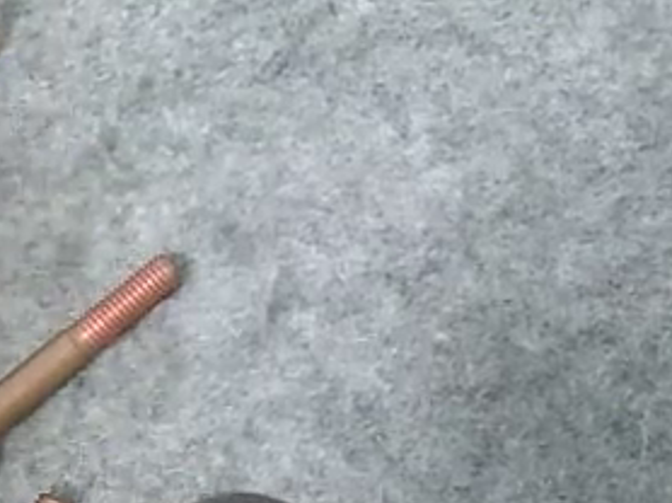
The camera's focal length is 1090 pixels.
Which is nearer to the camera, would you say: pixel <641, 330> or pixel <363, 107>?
pixel <641, 330>

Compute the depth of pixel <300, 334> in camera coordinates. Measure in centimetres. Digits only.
25.0

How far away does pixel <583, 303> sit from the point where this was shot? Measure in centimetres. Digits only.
23.8

